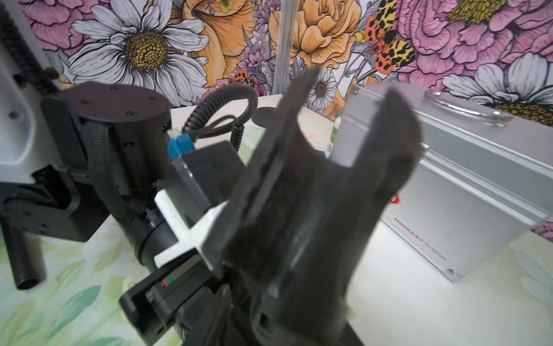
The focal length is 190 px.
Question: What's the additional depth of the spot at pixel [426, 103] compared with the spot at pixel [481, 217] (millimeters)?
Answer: 53 mm

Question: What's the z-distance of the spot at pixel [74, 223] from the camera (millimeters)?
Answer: 156 mm

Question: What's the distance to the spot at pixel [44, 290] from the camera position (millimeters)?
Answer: 203 mm

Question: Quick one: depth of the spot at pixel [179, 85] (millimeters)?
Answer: 581 mm

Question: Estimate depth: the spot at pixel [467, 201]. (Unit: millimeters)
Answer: 222 mm

